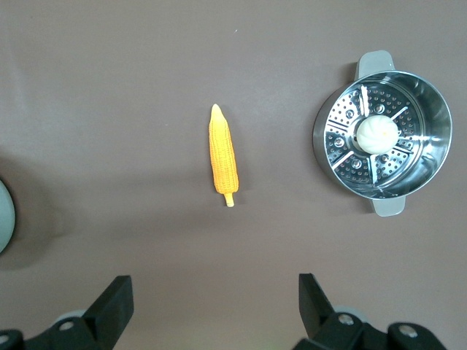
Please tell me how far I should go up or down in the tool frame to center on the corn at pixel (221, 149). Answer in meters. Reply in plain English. The up/down move of the end effector in its own frame that lines it up with the corn at pixel (221, 149) is 0.067 meters up.
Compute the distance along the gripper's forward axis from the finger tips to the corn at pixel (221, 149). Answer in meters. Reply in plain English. The approach depth from the fingertips to the corn at pixel (221, 149) is about 0.402 meters.
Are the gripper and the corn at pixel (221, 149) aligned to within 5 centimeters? No.
